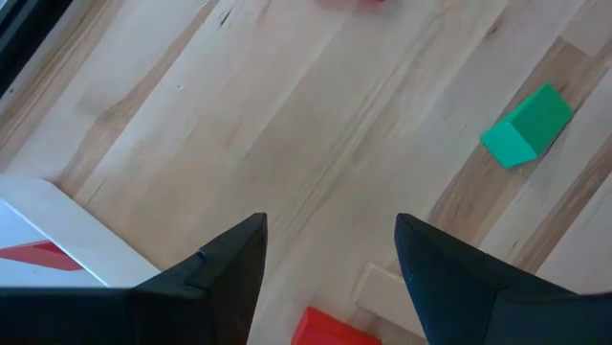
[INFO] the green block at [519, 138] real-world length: 64 millimeters
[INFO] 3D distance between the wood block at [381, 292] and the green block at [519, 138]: 143 millimeters
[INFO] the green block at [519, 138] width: 33 millimeters
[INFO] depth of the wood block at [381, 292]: 227 millimeters
